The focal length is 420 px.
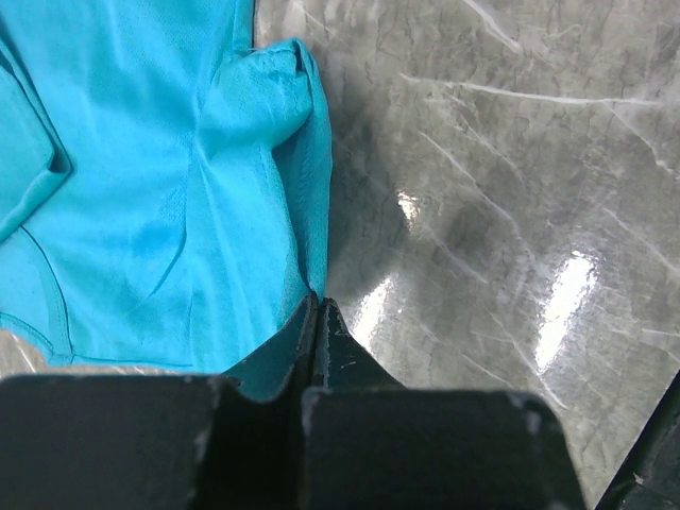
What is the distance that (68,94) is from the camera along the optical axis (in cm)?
25.5

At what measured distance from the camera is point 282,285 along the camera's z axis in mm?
189

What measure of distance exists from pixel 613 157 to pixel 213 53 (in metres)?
0.191

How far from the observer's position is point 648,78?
153 mm

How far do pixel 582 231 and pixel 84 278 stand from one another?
0.291 meters

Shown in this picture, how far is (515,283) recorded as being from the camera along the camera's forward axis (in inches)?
7.21

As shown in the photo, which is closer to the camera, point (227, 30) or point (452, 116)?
point (452, 116)

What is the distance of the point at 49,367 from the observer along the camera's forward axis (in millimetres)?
312

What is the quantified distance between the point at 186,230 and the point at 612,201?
208 mm

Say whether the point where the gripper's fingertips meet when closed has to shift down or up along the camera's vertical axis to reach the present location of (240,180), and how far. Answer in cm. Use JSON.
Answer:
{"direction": "up", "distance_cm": 5.4}

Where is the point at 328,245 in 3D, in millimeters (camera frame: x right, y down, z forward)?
(-5, -6, 213)

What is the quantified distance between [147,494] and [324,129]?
0.177 metres

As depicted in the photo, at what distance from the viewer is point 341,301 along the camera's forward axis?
0.216 meters

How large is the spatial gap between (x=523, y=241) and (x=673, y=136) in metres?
0.065

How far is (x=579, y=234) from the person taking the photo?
0.171 meters

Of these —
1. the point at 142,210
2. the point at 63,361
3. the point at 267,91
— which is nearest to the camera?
the point at 267,91

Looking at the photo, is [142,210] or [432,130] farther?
[142,210]

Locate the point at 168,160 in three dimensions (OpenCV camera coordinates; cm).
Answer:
(-9.6, -5.5, 23.4)

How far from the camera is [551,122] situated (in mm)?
167

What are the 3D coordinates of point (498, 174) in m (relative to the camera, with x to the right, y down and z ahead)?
(0.069, -0.036, 0.178)

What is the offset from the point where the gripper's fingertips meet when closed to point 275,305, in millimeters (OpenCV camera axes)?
(-23, 5, 45)

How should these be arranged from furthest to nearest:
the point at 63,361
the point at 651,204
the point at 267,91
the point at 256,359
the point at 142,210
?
the point at 63,361, the point at 142,210, the point at 267,91, the point at 651,204, the point at 256,359

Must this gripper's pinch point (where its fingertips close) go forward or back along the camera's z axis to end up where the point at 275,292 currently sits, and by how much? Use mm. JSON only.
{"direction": "forward", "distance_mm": 45}

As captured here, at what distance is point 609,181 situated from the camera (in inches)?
6.44

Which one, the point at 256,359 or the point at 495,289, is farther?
the point at 495,289

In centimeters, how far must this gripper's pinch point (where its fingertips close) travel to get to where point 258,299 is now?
6.3

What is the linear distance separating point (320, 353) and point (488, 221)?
0.119m
